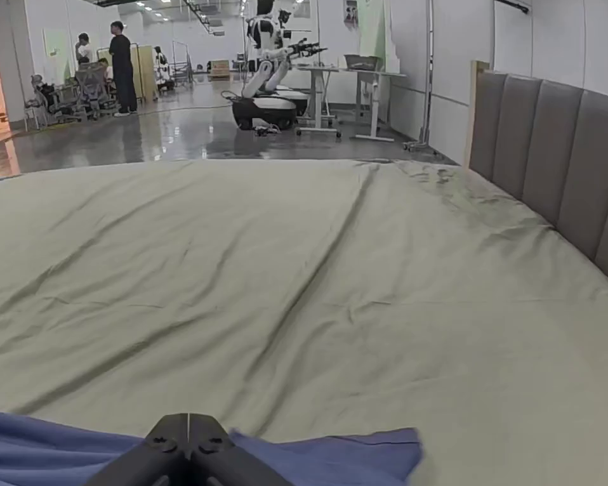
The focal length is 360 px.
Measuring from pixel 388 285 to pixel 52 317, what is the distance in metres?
0.485

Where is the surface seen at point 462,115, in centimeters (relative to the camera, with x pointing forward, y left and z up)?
(283.5, -139.2, 105.2)

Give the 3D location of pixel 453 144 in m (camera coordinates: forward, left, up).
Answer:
(3.063, -1.366, 0.855)

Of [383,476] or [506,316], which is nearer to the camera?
[383,476]

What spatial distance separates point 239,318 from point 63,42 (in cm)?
859.2

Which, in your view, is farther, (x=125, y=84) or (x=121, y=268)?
(x=125, y=84)

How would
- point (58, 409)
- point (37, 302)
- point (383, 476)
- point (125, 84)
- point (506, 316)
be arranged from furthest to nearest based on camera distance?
point (125, 84)
point (506, 316)
point (37, 302)
point (58, 409)
point (383, 476)

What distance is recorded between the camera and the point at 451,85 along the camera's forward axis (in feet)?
9.633

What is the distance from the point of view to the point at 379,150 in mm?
3534

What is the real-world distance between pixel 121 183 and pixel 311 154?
245.3 cm

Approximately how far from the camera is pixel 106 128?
15.512 ft

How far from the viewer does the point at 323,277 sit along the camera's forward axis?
0.543m

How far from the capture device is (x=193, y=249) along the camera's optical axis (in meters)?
0.586

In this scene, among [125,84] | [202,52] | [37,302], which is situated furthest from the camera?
[202,52]

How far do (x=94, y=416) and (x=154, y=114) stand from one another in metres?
6.201

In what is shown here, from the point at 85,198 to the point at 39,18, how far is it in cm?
759.8

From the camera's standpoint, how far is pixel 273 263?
1.862 feet

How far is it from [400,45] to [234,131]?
7.194ft

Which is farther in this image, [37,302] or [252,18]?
[252,18]

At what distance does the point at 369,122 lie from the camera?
475.7cm

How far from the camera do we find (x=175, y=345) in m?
0.382

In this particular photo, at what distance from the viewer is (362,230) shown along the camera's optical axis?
0.704m

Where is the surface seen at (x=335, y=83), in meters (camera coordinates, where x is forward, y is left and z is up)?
(5.309, -0.596, 2.415)
